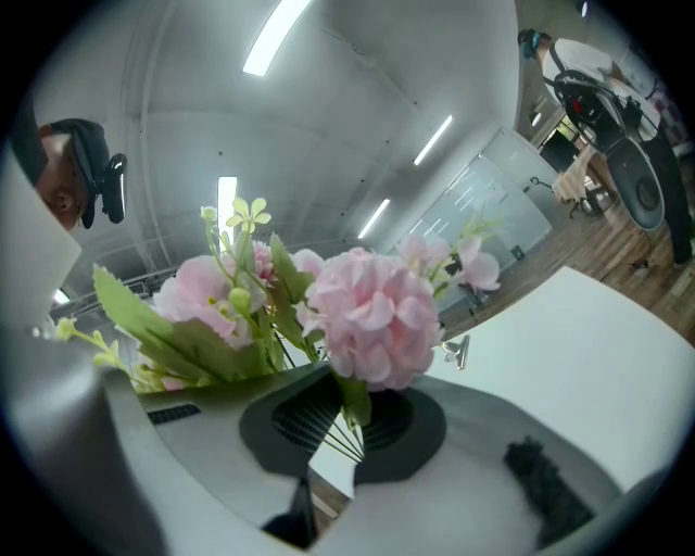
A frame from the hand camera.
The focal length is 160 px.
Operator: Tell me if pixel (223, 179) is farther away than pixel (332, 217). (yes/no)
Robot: No
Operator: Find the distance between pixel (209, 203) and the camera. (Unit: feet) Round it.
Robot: 7 feet
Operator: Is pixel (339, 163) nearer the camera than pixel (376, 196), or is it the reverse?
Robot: Pixel (339, 163)
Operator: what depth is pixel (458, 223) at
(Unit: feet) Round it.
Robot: 11 feet
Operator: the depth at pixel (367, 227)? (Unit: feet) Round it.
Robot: 13 feet
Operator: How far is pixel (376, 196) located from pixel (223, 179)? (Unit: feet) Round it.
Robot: 12 feet
